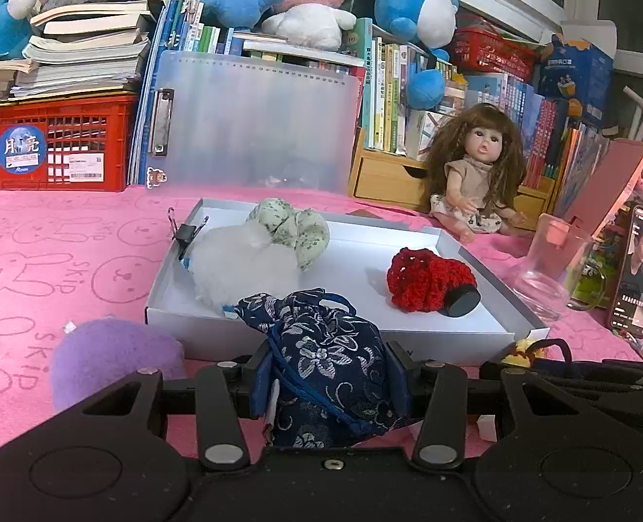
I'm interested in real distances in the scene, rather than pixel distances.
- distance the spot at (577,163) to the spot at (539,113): 0.152 m.
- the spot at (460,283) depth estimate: 0.303 m.
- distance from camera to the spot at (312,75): 0.521 m.
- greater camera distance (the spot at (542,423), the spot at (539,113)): The spot at (539,113).
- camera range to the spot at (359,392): 0.125 m.
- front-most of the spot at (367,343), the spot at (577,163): The spot at (367,343).
